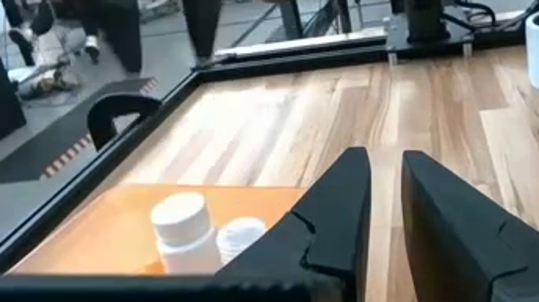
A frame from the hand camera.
Horizontal and vertical move so the jaws point at the white cap at (180, 219)?
1: 11.9 cm right / 14.1 cm up
2: 11.9 cm left / 14.1 cm up
3: 11.9 cm right / 14.1 cm down
4: 11.9 cm left / 14.1 cm down
4
If the gripper moves 50 cm in the direction it points, is it still short of the white cap at (180, 219), or not?
1: Yes
2: No
2
